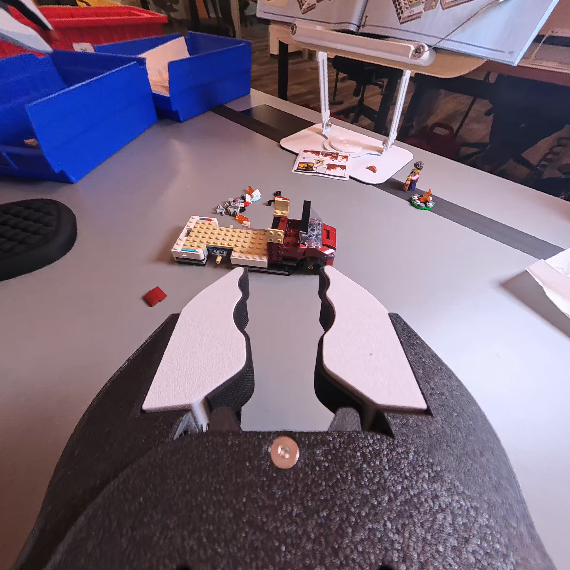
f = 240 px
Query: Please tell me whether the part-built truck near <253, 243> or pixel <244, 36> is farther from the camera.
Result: pixel <244, 36>
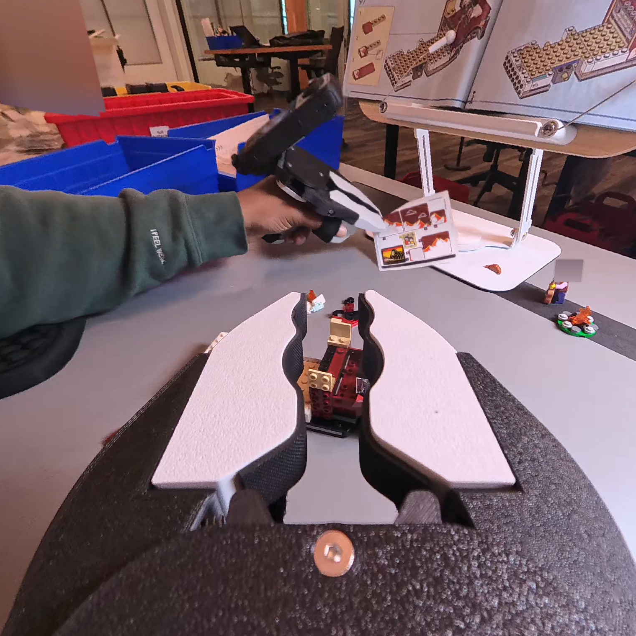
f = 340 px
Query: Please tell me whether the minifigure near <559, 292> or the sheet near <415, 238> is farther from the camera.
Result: the sheet
